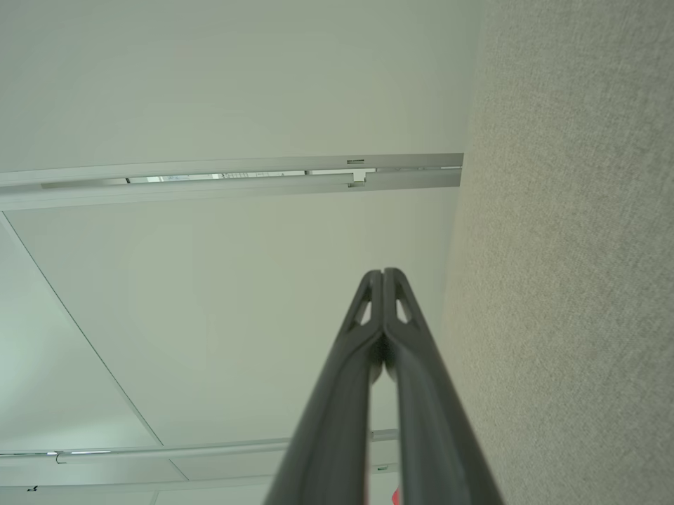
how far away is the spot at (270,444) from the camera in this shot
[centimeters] 115.0 centimeters
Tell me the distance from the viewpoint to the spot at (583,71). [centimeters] 16.8 centimeters
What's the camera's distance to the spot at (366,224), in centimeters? 74.3 centimeters
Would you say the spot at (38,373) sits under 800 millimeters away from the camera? No
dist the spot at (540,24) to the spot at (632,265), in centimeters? 16.7 centimeters
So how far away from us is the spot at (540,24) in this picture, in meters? 0.206 meters
